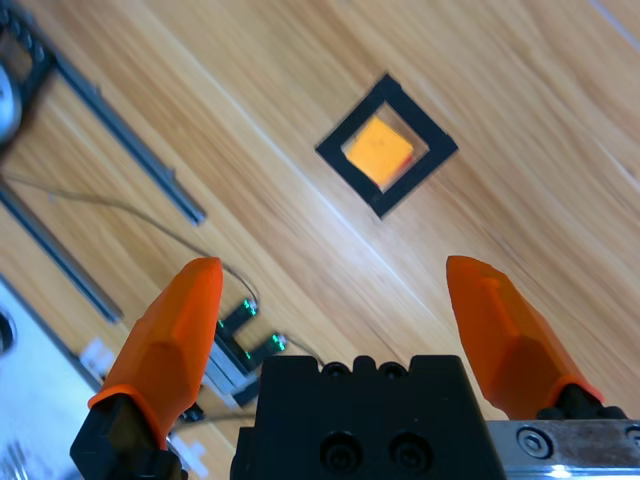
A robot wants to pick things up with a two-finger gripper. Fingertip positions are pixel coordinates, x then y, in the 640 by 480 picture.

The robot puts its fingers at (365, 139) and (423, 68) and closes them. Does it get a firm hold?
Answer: No

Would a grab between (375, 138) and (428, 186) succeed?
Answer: No

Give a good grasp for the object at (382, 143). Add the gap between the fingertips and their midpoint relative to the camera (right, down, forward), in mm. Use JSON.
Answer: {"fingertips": [[354, 131], [409, 175]], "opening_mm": 62, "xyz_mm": [55, -83, 344]}

